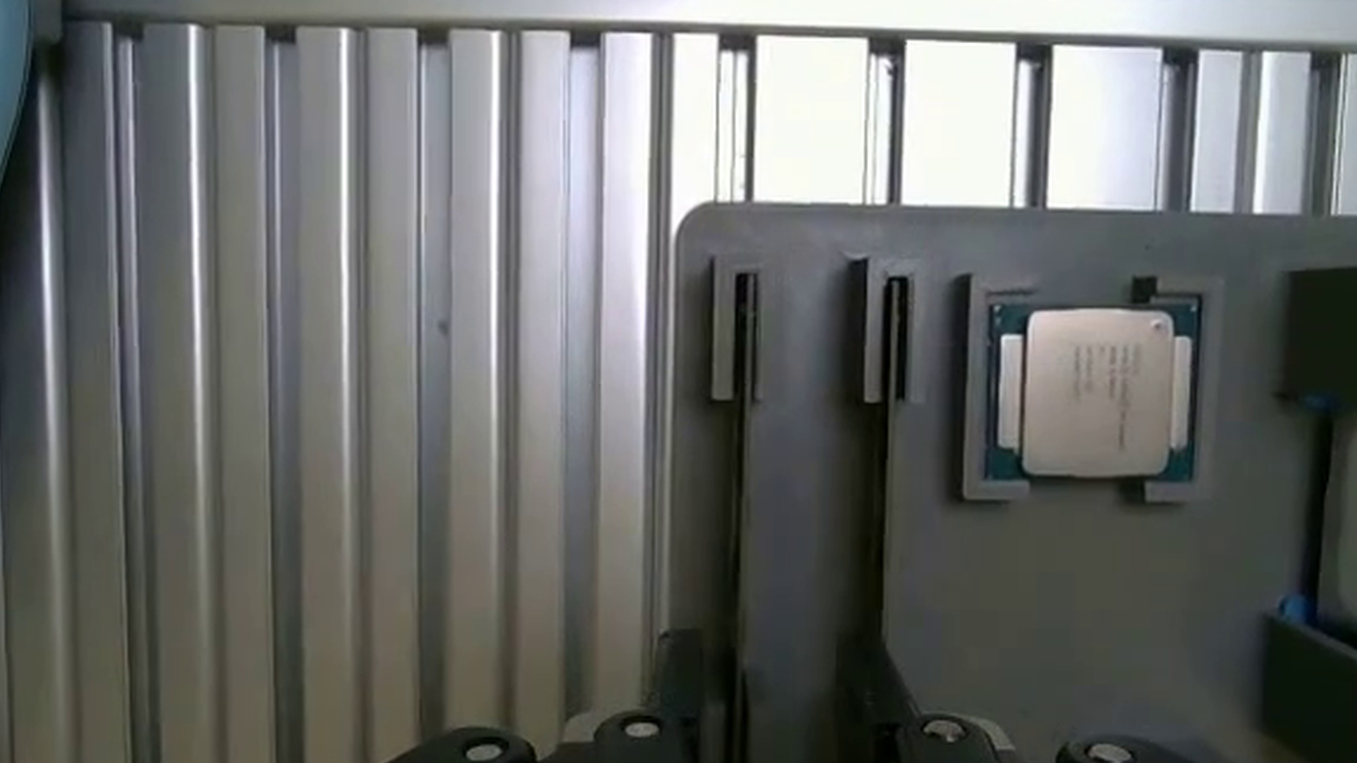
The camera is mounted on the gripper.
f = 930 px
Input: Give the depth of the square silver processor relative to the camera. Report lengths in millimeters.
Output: about 231 mm
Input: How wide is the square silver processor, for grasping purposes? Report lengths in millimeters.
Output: about 43 mm
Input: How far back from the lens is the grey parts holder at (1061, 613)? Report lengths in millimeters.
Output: about 248 mm
